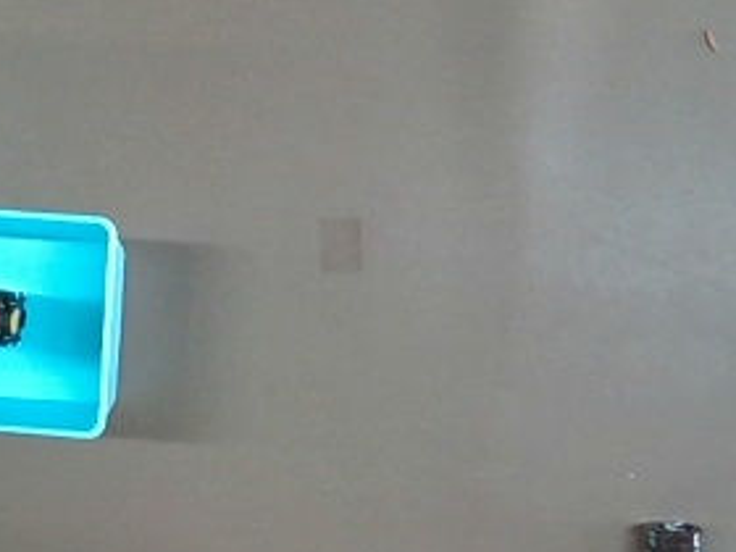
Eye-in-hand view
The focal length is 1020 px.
Query: Find the distance between point column 506, row 529 and the camera. Round it.
Result: approximately 58 cm
Query: From the camera, how far is point column 595, row 138? Round it.
Result: approximately 59 cm
Query: How far does point column 140, row 219 lie from the point of view of this shot? Round it.
Result: approximately 57 cm
Query: Estimate, in the real 3D scene, the distance from point column 216, row 466 to point column 314, row 98. Round it.
Result: approximately 21 cm
Query: Less than 30 cm between the lens and point column 534, row 550?
Result: no
Query: How far from the camera would you say point column 72, row 340 is? Round it.
Result: approximately 56 cm
